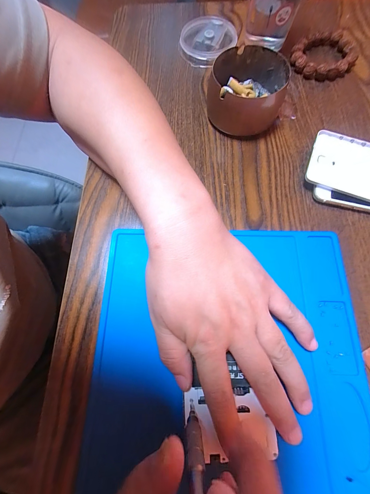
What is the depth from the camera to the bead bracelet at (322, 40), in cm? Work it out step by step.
Opposite edges: (289, 56), (358, 55)
Real size parallel to the image plane ≈ 9.3 cm
Size in the image = √((358 - 289)² + (56 - 55)²) = 69 px
Focal length ≈ 220 px
Distance from the camera = focal length × real size / size in the image = 220 × 9.3 / 69 = 29.7 cm
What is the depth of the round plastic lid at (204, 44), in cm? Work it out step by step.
Opposite edges: (179, 41), (237, 41)
Real size parallel to the image plane ≈ 8.4 cm
Size in the image = 237 - 179 = 58 px
Distance from the camera = focal length × real size / size in the image = 220 × 8.4 / 58 = 31.9 cm
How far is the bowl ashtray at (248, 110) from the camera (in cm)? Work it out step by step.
Opposite edges: (248, 45), (248, 136)
Real size parallel to the image plane ≈ 10.8 cm
Size in the image = 136 - 45 = 91 px
Distance from the camera = focal length × real size / size in the image = 220 × 10.8 / 91 = 26.1 cm
